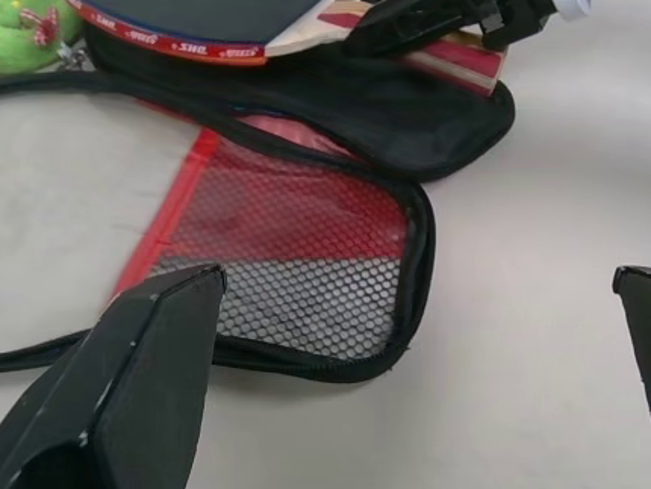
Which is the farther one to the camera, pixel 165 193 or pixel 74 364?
pixel 165 193

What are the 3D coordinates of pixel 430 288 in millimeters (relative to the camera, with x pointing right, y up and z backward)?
(43, -18, -241)

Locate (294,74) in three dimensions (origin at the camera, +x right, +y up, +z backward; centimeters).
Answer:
(-1.6, 8.9, -31.3)

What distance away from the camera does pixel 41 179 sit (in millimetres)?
289

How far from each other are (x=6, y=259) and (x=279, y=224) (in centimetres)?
11.4

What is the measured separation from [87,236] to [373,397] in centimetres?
14.3

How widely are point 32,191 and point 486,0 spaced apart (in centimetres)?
22.5

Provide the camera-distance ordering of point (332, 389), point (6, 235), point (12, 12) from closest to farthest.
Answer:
point (332, 389) < point (6, 235) < point (12, 12)

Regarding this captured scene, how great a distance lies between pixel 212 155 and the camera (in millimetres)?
290

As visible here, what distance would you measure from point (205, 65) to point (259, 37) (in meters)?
0.039

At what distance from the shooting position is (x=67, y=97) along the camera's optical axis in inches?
12.84

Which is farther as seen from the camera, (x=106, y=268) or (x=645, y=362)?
(x=106, y=268)

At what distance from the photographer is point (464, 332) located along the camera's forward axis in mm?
228

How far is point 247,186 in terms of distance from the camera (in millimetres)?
275

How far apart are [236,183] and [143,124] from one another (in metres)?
0.070

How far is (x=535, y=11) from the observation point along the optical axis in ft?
0.847

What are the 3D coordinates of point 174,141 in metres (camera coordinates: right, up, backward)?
(-0.074, 0.051, -0.302)

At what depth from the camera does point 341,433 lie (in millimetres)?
205

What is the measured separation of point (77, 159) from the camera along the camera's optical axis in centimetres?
29.7

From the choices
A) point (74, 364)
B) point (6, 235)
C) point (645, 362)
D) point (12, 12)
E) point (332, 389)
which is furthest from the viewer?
point (12, 12)

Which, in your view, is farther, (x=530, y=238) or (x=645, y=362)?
(x=530, y=238)

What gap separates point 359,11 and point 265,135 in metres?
0.087

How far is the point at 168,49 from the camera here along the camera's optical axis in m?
0.291
